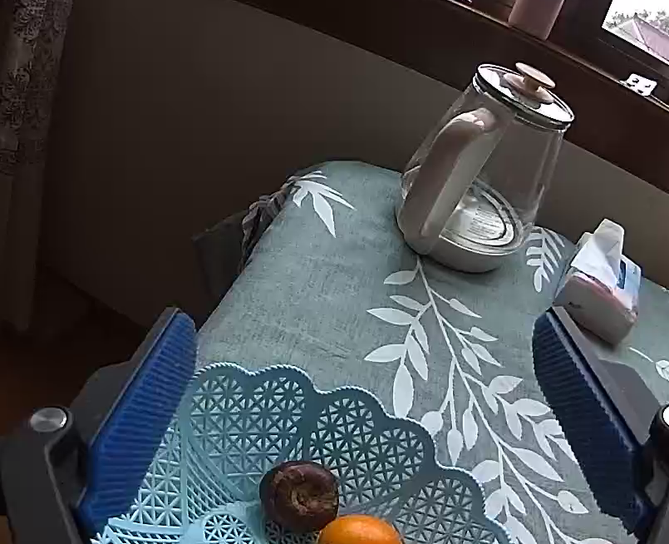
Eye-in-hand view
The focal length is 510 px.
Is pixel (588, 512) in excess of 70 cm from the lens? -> no
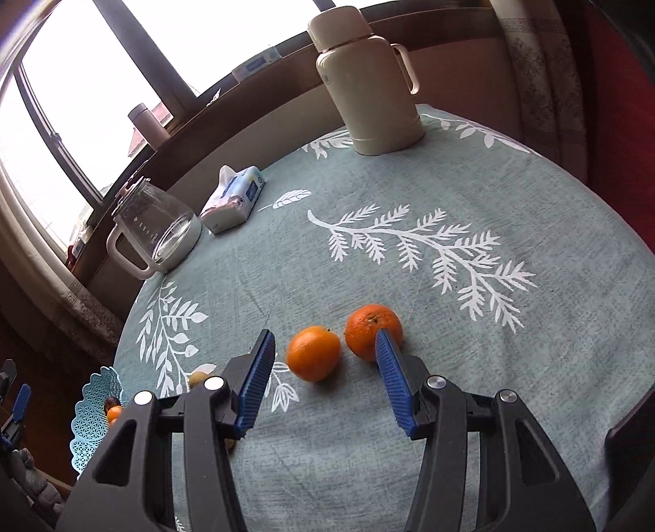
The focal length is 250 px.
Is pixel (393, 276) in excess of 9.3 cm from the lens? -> yes
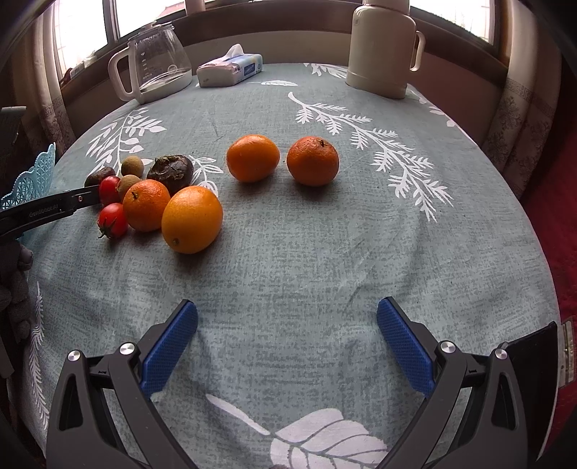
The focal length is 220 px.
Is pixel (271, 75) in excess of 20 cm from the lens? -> yes
